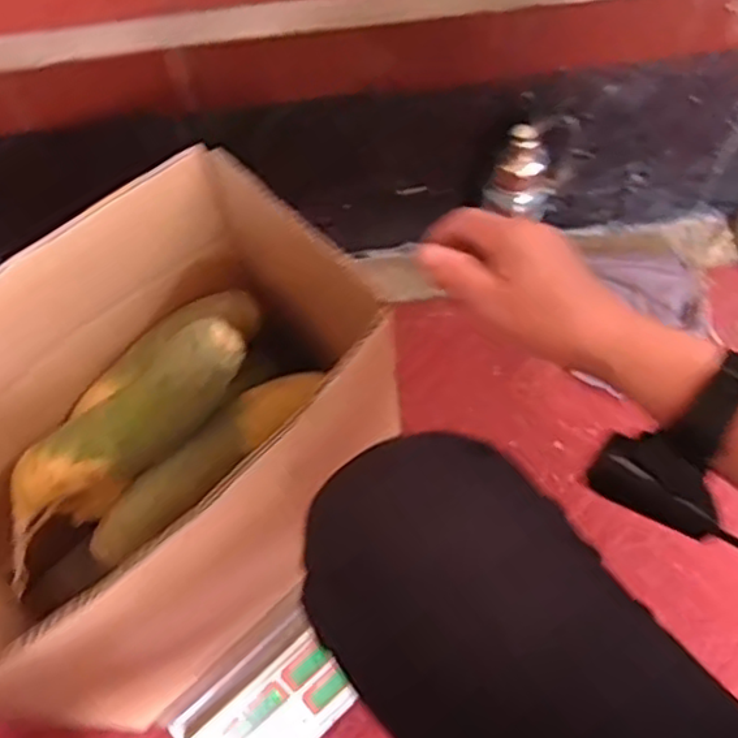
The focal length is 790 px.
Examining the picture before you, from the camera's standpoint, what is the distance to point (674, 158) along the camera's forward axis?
0.938 m

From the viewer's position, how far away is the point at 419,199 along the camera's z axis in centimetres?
96.9

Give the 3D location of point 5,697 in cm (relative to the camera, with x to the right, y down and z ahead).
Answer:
(-25.6, 23.1, 55.2)

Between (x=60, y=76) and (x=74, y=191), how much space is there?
14.18 inches

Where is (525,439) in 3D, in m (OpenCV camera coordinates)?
(0.185, 0.083, 0.939)

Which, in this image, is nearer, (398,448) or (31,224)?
(398,448)

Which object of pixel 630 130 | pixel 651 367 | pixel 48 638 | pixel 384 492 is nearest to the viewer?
pixel 651 367

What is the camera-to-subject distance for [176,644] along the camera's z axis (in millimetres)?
652

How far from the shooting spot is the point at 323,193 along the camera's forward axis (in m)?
0.954

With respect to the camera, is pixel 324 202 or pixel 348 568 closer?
pixel 348 568

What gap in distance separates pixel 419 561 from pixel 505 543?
0.048 metres

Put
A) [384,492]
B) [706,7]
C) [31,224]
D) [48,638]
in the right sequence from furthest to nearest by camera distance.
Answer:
[31,224] > [706,7] > [48,638] > [384,492]

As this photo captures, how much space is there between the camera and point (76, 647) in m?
0.589

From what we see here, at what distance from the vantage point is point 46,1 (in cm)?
65.2

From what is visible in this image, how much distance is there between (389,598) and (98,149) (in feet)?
2.557

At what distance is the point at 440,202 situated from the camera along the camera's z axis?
963mm

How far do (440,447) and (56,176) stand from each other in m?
0.769

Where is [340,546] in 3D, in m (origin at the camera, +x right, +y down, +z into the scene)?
(-0.016, 0.099, 0.441)

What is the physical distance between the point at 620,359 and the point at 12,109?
57.4cm

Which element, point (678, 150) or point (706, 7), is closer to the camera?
point (706, 7)

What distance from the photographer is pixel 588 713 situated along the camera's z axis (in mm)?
411

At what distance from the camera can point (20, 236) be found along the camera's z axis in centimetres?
102.4

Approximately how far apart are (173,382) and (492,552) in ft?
0.832
